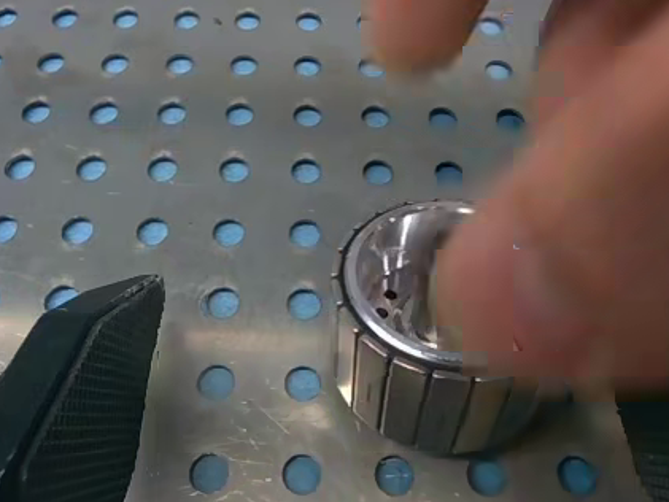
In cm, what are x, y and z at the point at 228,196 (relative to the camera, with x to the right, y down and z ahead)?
(-2.3, -1.2, 13.2)

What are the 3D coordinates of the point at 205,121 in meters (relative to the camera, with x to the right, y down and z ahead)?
(-0.030, -0.030, 0.143)

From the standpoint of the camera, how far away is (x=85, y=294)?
0.282ft

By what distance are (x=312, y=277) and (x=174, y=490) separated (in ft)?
0.147

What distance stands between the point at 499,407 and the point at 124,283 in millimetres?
58

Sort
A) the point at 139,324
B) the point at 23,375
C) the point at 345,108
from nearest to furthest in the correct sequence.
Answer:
the point at 23,375, the point at 139,324, the point at 345,108

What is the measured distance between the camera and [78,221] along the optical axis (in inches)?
5.02

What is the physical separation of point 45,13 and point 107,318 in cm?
12.2

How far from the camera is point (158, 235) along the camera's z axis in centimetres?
12.6

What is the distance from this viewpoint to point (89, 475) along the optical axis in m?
0.070

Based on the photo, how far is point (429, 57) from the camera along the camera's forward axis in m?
0.086

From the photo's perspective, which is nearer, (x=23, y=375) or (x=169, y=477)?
(x=23, y=375)

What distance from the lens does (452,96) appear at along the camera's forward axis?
15.0 centimetres

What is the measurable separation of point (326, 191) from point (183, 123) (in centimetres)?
3.8

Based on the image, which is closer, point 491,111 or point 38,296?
point 38,296

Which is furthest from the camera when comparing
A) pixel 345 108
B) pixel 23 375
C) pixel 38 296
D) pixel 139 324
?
pixel 345 108

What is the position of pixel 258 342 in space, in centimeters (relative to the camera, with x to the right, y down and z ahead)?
(-1.4, 1.6, 11.4)

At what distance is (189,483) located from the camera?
100mm

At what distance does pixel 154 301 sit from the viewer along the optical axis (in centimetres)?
9.0

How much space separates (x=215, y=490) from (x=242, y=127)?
0.079 meters

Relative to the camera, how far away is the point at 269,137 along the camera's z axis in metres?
0.141

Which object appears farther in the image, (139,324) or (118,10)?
(118,10)

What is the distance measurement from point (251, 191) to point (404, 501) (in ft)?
0.221
